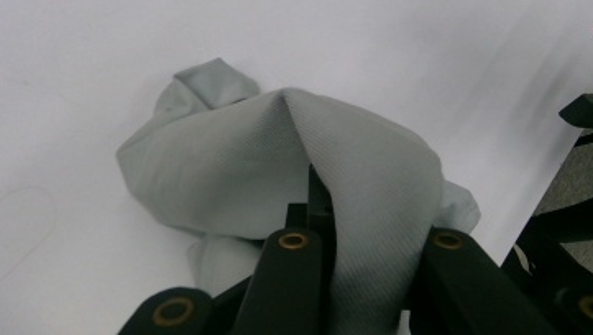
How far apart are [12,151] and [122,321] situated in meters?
0.15

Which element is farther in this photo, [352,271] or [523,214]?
[523,214]

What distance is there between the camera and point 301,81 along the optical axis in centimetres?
31.2

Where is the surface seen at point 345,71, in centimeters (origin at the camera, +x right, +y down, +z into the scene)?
(4.4, -8.6, 31.7)

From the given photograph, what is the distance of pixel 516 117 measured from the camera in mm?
326

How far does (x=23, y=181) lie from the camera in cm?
27.7

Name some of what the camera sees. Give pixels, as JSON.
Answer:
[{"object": "grey cloth", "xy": [294, 155]}]

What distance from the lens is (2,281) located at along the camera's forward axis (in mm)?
266

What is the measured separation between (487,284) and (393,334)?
2.6 cm

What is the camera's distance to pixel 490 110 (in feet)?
1.07

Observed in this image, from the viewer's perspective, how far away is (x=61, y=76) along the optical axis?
0.956ft

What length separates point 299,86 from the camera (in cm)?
31.1

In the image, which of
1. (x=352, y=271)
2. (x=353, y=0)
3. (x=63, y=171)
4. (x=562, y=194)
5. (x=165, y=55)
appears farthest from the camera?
(x=562, y=194)

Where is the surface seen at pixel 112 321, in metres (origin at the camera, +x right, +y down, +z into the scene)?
(-0.135, 0.113, 0.269)

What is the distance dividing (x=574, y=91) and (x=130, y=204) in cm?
42.0

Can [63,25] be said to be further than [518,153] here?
No

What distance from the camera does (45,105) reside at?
0.29 metres

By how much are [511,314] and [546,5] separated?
0.41m
